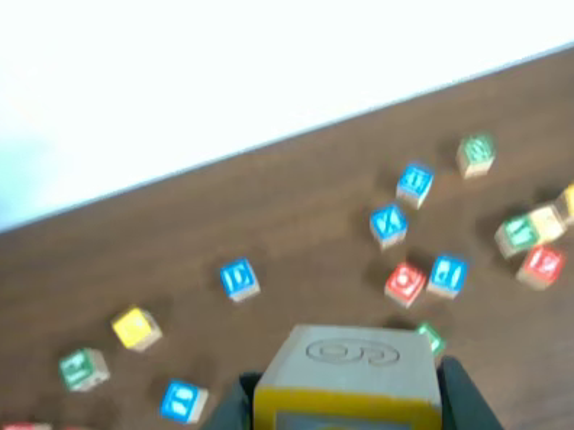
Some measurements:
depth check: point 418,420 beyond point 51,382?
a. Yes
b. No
b

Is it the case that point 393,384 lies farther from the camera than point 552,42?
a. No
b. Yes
a

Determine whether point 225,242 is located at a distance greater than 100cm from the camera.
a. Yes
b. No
b

